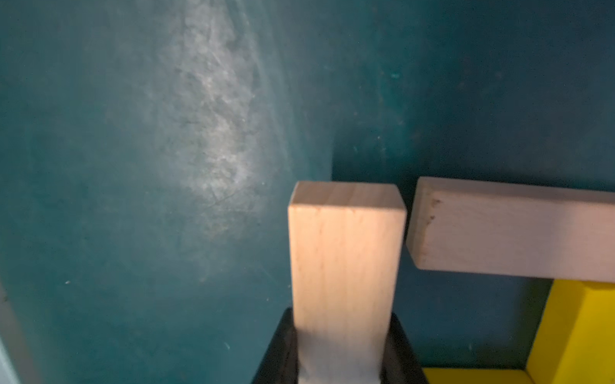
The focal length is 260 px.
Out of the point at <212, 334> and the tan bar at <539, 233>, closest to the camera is the tan bar at <539, 233>.
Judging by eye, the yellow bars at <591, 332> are 98 millimetres from the camera.
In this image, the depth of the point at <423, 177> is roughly 93 millimetres.
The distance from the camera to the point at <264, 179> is 101 millimetres.
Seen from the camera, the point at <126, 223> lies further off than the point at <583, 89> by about 32 millimetres.
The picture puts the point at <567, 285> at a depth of 101 millimetres.
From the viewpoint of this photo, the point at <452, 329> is 119 millimetres away.
